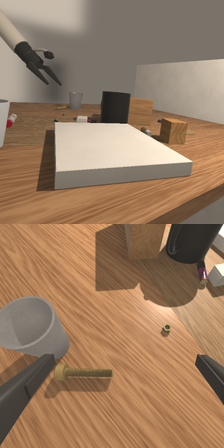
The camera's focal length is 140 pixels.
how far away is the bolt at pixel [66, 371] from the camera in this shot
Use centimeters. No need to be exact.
20
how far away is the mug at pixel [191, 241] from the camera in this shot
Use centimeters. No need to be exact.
25
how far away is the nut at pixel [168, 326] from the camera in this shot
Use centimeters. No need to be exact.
23
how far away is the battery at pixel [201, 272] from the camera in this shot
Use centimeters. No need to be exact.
26
